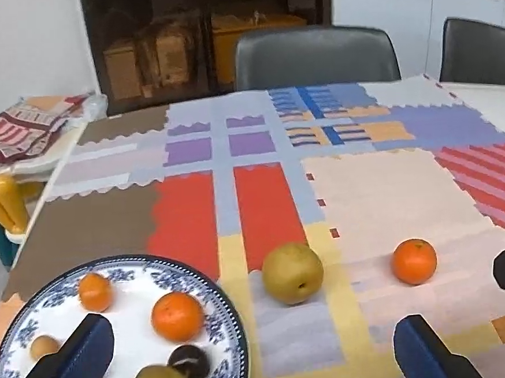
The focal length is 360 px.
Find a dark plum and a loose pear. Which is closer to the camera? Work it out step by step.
Dark plum: pixel (190, 362), depth ≈ 22.7 cm
Loose pear: pixel (293, 274), depth ≈ 26.4 cm
Compare the depths: 22.7 < 26.4
Closer: dark plum
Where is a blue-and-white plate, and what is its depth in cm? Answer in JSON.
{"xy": [226, 335], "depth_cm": 25.7}
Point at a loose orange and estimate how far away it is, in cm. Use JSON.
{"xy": [414, 261], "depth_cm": 27.7}
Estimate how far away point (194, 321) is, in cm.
25.2
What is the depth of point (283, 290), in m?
0.268
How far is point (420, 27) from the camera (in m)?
1.060
